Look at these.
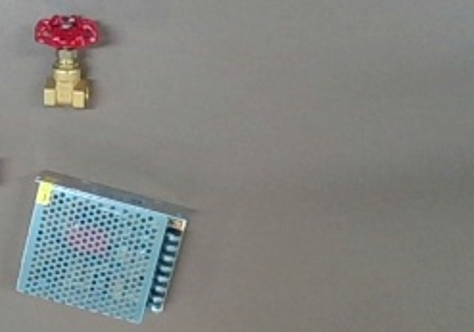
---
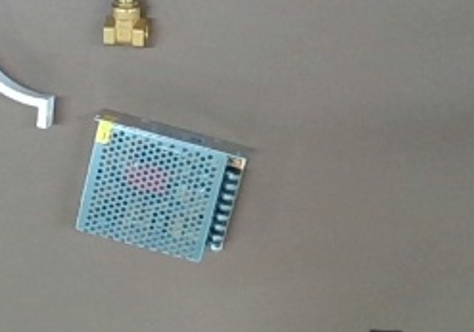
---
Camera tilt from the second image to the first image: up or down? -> up
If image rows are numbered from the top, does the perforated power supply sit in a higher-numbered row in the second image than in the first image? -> no
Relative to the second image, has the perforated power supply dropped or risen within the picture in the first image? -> dropped
